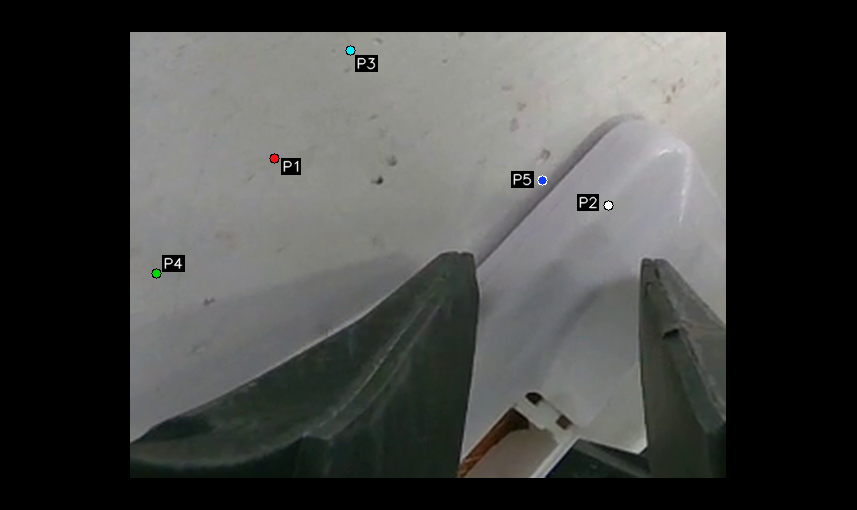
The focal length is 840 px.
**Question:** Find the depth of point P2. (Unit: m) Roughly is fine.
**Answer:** 0.16

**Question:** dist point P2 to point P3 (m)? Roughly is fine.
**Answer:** 0.06

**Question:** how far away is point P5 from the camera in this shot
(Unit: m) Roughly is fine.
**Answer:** 0.16

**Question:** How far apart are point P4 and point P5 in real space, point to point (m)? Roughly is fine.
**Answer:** 0.07

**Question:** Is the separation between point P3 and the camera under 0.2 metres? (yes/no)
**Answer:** Yes

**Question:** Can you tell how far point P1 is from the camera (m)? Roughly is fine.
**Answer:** 0.13

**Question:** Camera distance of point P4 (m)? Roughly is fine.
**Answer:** 0.13

